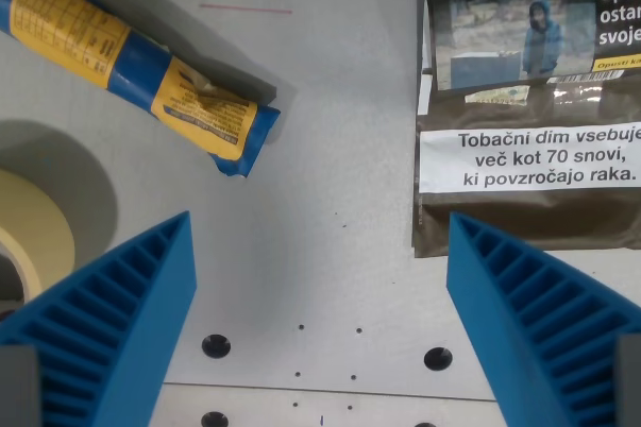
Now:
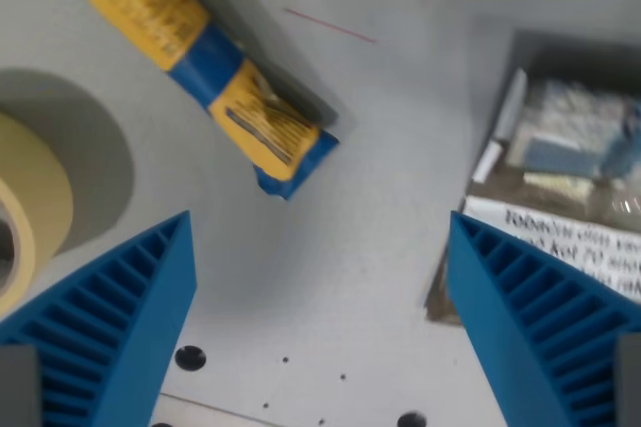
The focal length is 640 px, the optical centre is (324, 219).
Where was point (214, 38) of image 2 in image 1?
[136, 46]
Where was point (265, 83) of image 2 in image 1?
[198, 76]
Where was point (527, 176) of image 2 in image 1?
[467, 98]
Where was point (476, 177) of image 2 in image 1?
[421, 112]
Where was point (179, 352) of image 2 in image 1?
[204, 342]
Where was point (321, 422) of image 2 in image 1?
[353, 377]
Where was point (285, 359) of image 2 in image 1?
[300, 327]
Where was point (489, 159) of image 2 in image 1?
[426, 92]
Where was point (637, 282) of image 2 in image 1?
[610, 171]
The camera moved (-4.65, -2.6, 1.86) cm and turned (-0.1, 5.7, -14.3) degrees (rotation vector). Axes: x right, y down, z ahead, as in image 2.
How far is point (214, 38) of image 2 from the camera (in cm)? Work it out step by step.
In image 1: (136, 46)
Lens distortion: small
Without the rotation = (136, 46) rotated by (0.1, -5.7, 14.3) degrees = (116, -11)
Shift in x = 116 - 214 = -98 px
Pixels from centre = 116 - 324 = -208 px
Depth = (focal length · move right - pixels from centre · move ahead) / shift = (640 · (-4.65) - (-208) · 1.86) / (-98) = (-2976 - (-386.88)) / (-98) = -2589.12 / (-98) = 26.4 cm
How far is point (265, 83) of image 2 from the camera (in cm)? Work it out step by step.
In image 1: (198, 76)
Lens distortion: small
Without the rotation = (198, 76) rotated by (0.1, -5.7, 14.3) degrees = (172, 36)
Shift in x = 172 - 265 = -93 px
Pixels from centre = 172 - 324 = -152 px
Depth = (focal length · move right - pixels from centre · move ahead) / shift = (640 · (-4.65) - (-152) · 1.86) / (-93) = (-2976 - (-282.72)) / (-93) = -2693.28 / (-93) = 29.0 cm
